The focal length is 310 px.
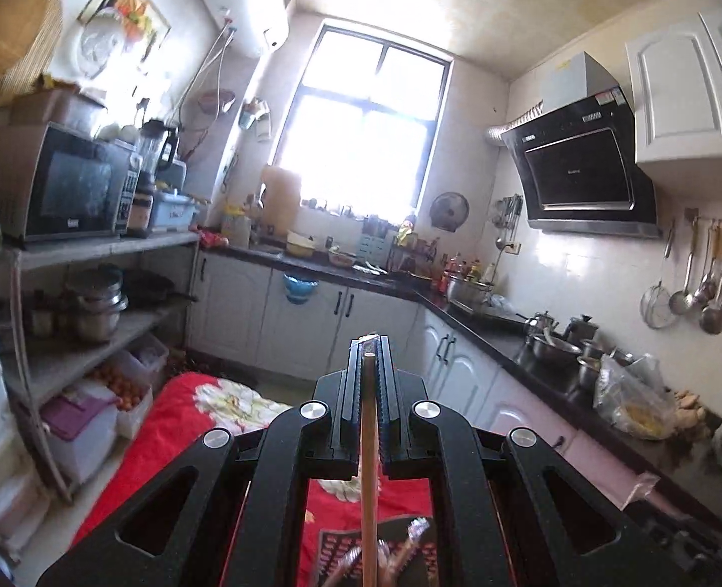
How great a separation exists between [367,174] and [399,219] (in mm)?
407

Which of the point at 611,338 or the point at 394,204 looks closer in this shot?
the point at 611,338

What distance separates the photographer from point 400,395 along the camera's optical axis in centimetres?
8.8

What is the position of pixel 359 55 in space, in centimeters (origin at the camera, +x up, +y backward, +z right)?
(192.1, -197.0, -1.7)

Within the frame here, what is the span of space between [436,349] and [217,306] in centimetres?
115.5

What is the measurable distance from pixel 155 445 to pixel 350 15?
279.3 cm

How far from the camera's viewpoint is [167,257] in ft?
4.741

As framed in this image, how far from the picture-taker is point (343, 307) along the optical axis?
1639mm

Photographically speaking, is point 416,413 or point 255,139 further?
point 255,139

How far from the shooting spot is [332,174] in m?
2.096

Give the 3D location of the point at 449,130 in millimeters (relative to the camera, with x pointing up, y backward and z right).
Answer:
(1245, -2074, 680)

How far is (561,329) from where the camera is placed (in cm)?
126.0

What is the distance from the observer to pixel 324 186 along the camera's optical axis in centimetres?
209.7

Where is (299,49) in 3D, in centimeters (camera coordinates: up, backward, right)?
(186.4, -179.5, -48.2)

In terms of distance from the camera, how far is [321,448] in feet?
0.240

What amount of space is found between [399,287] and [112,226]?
1437 mm

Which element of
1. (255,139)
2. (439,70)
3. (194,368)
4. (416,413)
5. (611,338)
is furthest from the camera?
(439,70)

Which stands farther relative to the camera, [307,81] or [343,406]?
[307,81]

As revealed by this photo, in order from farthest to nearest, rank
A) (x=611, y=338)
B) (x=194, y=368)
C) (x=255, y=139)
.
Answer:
(x=255, y=139)
(x=194, y=368)
(x=611, y=338)

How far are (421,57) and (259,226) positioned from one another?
6.412ft

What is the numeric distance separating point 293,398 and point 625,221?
5.932ft

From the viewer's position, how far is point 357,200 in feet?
7.053

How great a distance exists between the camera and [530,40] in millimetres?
1358
